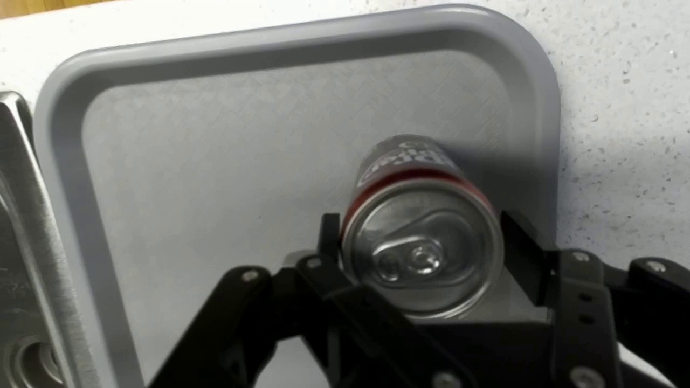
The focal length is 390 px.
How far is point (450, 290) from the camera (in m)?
0.147
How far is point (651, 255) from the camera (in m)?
0.228
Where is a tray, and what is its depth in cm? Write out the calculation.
Pixel: (207, 132)
Edges: (60, 233), (559, 105)
Span in pixels = √((559 − 60)² + (233 − 105)²) = 515 px
Actual span ≈ 30.8 cm
Distance from the camera = focal length × actual span / span in pixels = 390 × 30.8 / 515 = 23.3 cm
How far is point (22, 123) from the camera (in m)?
0.257
